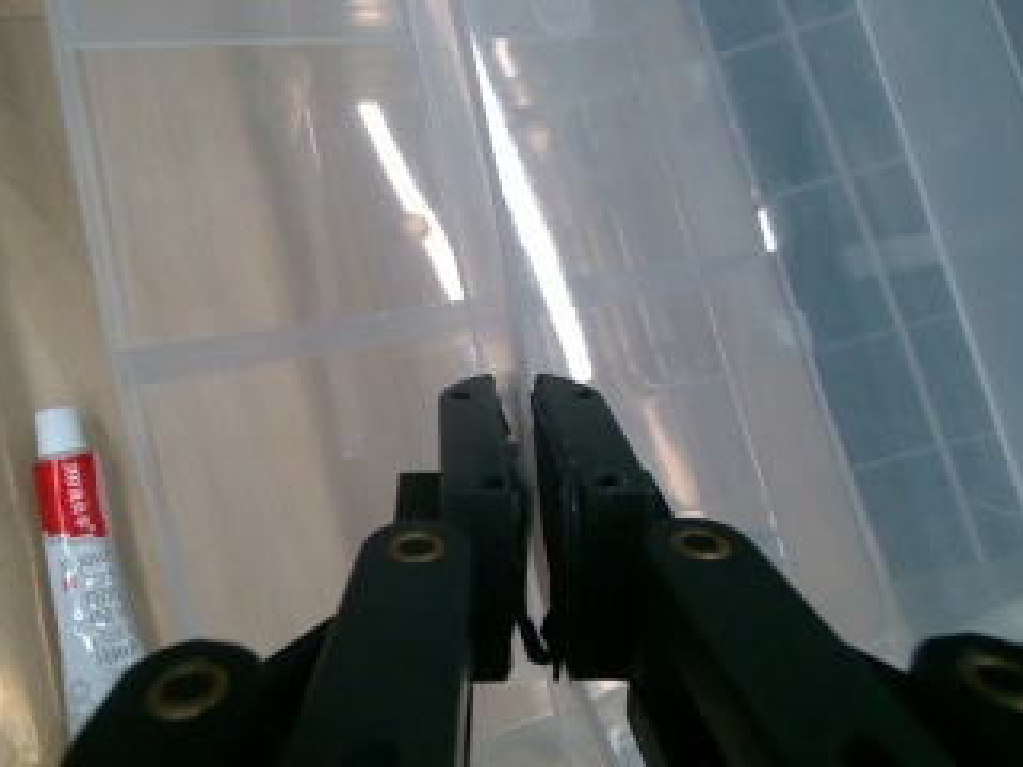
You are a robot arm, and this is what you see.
Q: Suppose the toothpaste tube gets nudged to the left in the picture; would it end up more centred?
A: no
Q: For someone behind the camera facing the same way, is the toothpaste tube on their left-hand side?
A: yes
